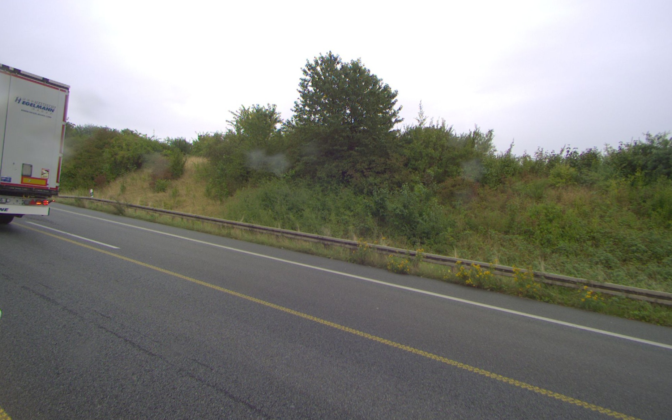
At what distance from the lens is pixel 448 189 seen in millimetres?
19265

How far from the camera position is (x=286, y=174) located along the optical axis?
25.3 meters

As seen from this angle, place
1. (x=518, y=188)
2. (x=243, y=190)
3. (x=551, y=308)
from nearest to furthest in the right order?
(x=551, y=308)
(x=518, y=188)
(x=243, y=190)

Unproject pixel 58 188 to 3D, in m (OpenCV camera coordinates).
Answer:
(-7.61, -0.56, 9.80)

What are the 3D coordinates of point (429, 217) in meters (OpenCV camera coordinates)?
(4.60, 0.36, 17.55)

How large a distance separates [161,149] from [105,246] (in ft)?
110

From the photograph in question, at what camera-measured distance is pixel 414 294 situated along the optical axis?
844 centimetres

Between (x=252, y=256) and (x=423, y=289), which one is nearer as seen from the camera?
(x=423, y=289)

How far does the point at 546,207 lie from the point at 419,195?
6.49m

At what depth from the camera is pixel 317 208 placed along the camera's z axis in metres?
18.2

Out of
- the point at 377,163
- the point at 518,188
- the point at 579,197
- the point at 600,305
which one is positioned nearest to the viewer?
the point at 600,305

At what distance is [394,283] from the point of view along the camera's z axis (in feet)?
31.8

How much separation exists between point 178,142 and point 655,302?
42.8 meters

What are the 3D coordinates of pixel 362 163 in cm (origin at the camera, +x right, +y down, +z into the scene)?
(156, -262, 2126)

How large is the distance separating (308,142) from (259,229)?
11081mm

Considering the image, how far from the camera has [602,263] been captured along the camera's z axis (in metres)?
13.3

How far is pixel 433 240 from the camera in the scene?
1587 cm

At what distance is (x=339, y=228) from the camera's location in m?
18.7

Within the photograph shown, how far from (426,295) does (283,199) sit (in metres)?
12.6

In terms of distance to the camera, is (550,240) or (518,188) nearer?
(550,240)

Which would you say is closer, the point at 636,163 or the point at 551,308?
the point at 551,308

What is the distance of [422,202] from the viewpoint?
783 inches

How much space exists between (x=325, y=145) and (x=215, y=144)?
39.5 ft
